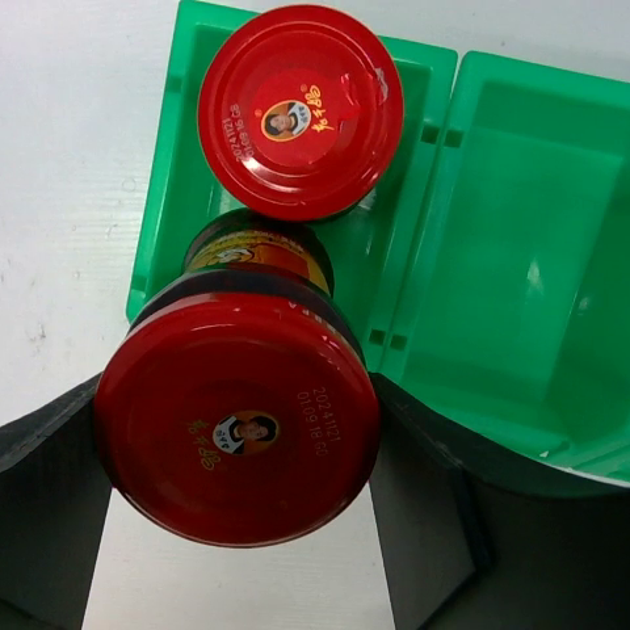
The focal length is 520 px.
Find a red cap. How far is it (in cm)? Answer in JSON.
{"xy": [301, 108], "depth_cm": 16.3}
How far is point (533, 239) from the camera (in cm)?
28.6
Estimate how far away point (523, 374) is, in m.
0.30
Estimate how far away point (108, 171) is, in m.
0.31
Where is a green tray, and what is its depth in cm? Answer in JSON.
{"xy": [511, 265], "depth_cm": 28.9}
